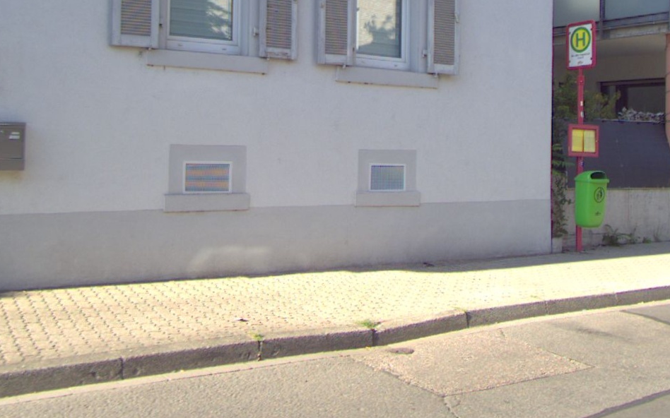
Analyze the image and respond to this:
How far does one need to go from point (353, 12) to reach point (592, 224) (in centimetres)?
495

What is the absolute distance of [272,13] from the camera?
23.3ft

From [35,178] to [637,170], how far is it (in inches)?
345

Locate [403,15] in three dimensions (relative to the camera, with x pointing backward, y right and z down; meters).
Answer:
(-8.25, 0.82, -2.25)

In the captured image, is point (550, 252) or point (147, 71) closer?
point (147, 71)

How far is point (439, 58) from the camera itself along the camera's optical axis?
842cm

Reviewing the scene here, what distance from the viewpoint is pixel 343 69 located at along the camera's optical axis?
7.68 m

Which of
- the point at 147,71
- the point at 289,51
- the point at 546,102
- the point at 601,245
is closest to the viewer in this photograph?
the point at 147,71

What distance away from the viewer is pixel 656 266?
7.83m

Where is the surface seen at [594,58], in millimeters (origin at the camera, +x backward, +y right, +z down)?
(-14291, 5266, -2956)

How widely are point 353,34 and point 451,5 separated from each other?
1.32 meters

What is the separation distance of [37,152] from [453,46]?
16.4ft

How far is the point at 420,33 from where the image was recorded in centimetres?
817

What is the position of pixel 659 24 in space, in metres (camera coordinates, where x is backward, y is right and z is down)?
(-11.19, 5.18, -2.85)

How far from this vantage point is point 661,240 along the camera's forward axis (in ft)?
31.8

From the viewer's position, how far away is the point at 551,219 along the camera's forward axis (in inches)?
403

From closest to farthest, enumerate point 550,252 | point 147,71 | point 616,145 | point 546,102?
point 147,71 < point 550,252 < point 546,102 < point 616,145

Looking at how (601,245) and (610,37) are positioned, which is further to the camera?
(610,37)

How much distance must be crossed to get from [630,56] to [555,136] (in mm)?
4754

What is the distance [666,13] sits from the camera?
10.9m

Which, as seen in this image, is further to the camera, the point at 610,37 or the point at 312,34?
the point at 610,37

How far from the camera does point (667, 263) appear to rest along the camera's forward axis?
798cm

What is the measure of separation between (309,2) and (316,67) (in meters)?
0.67
